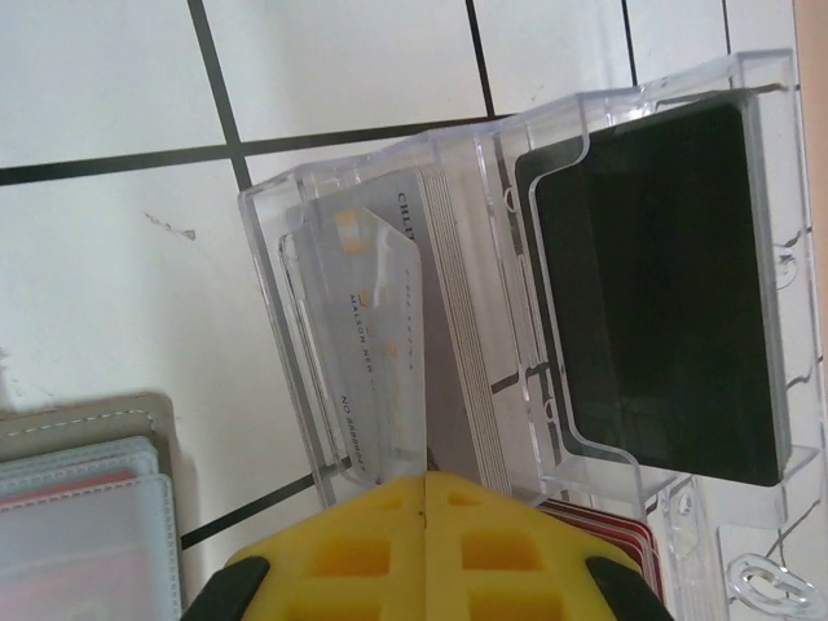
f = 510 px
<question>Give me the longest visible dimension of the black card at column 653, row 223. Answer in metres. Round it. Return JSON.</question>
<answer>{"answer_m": 0.09}</answer>
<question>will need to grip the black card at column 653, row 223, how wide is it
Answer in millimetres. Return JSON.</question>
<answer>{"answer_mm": 52}</answer>
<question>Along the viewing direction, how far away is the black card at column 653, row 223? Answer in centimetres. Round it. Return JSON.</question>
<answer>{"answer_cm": 11}</answer>
